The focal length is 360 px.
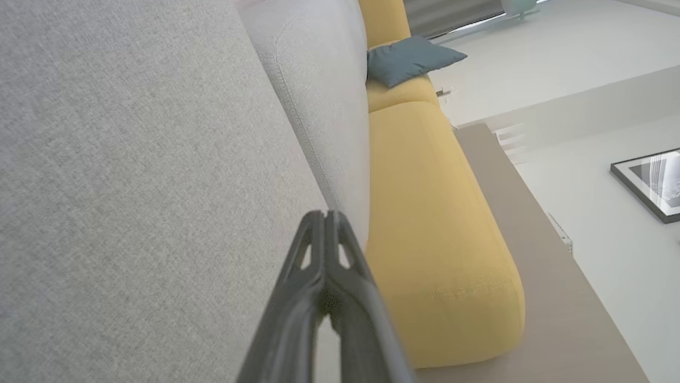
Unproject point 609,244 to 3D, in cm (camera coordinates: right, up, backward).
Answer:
(104.0, -20.4, -141.9)

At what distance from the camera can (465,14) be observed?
3.465m

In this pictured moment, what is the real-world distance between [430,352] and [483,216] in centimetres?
37.9

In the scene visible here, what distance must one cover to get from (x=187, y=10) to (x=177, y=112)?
0.105 metres

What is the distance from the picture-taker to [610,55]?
2.084 m

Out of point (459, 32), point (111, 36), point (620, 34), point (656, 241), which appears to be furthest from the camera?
point (459, 32)

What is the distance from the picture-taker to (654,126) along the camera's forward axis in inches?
74.08

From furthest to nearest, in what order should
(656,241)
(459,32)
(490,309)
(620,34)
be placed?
(459,32) > (620,34) > (656,241) > (490,309)

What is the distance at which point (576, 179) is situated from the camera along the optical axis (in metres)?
1.763

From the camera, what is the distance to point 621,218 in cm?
149.7

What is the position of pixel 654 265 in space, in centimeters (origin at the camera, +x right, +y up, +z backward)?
(110.9, -26.2, -128.6)

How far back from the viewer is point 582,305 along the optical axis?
3.262 feet

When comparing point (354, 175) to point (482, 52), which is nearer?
point (354, 175)

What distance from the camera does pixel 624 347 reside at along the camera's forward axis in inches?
34.48

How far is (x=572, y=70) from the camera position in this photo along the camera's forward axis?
2.080 meters

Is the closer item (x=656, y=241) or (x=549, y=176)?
(x=656, y=241)

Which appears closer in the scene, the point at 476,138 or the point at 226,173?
the point at 226,173

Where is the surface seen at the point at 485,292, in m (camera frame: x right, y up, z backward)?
(0.317, -0.223, -0.805)

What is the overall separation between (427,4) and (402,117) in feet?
7.923

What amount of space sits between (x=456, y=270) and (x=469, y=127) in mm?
1351

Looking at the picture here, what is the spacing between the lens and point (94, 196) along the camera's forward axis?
15.8 cm

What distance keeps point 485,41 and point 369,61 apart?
1.512m

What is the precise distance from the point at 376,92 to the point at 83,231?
1.830m
